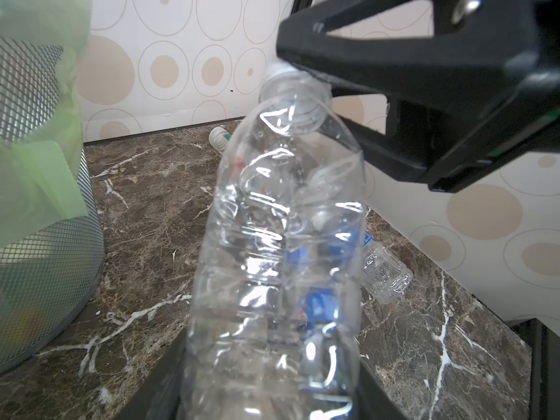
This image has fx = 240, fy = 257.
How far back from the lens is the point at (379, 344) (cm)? I'd estimate 33.6 centimetres.
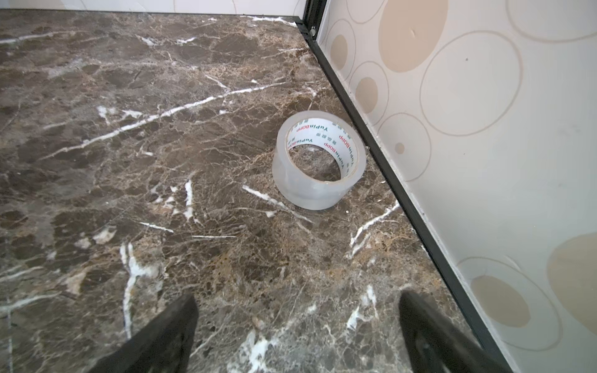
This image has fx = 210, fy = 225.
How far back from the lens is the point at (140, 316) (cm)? I'd estimate 16.2 centimetres.
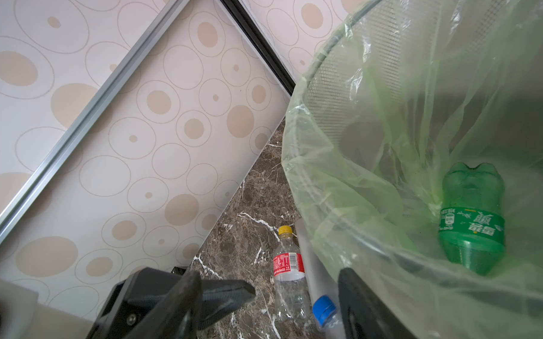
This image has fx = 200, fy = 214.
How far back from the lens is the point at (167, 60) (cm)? I'd estimate 51.9 centimetres.
